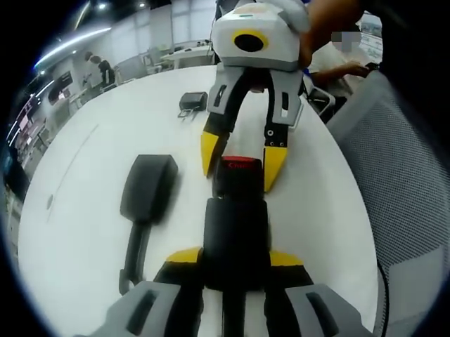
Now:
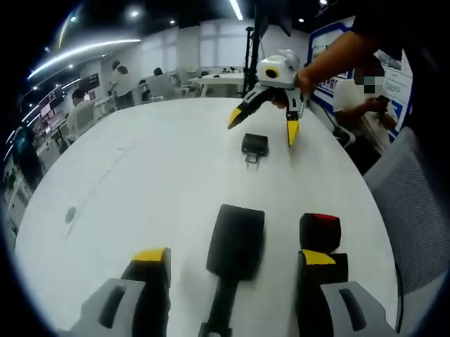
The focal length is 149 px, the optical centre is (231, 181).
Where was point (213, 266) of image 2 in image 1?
[125, 205]
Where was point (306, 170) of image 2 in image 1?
[246, 118]
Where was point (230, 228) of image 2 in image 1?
[141, 171]
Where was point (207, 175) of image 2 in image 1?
[146, 136]
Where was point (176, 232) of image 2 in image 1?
[114, 186]
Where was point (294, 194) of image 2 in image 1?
hidden
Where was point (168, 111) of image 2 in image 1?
[131, 90]
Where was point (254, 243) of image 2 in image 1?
[157, 182]
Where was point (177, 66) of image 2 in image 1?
[150, 46]
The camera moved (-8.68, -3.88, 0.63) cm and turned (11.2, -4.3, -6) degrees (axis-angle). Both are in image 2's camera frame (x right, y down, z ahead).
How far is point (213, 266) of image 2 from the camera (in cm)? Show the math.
Same point in image 1: (125, 205)
Lens distortion: too large to triangulate
Depth by eye ≈ 12.0 cm
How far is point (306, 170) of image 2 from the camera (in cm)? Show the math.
Same point in image 1: (246, 118)
Lens distortion: too large to triangulate
Depth by eye ≈ 25.8 cm
